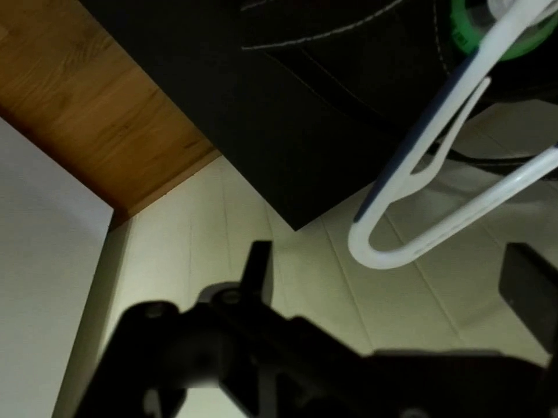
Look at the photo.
Question: Tell me how far into the scene the spot at column 261, row 296 sits, measured from the camera.
Answer: 12.5 cm

Question: For the log: distance between the spot at column 168, row 169 and the spot at column 64, row 361?
Answer: 48.4 cm

Question: The spot at column 286, row 197 — depth?
Answer: 55.5 cm

Question: Find the distance between the spot at column 55, row 265 and the camera.
Answer: 74.6 cm

